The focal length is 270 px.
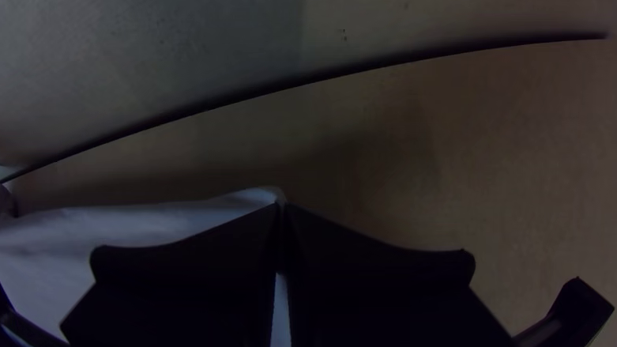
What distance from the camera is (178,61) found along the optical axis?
0.127m

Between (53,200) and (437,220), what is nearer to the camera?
(437,220)

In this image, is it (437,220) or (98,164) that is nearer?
(437,220)

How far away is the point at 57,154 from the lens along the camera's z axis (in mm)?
202

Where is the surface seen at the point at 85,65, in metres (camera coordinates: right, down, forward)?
(-0.127, -0.058, 0.107)

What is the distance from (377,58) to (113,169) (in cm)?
19.8

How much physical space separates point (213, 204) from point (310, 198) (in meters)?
0.047

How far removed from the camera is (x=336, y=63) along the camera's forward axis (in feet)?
0.492

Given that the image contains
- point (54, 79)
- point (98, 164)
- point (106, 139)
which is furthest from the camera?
point (106, 139)

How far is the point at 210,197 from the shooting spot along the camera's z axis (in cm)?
14.4

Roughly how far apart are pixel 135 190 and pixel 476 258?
20.5 centimetres

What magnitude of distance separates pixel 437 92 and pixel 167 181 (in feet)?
0.542

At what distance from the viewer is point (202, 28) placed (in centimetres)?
10.8

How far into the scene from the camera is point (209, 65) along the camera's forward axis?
0.442 feet

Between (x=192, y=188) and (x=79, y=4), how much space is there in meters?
0.118

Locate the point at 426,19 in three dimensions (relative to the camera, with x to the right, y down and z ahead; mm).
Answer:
(66, -80, 119)

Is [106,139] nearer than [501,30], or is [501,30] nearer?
[501,30]

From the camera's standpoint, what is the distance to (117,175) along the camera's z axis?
0.161 metres

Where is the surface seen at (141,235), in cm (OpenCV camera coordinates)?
(-8.5, 3.5, 12.0)

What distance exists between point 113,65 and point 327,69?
128mm

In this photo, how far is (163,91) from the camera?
0.149 m

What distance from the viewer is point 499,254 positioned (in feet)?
0.361

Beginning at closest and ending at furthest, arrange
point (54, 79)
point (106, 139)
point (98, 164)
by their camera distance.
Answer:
point (54, 79)
point (98, 164)
point (106, 139)
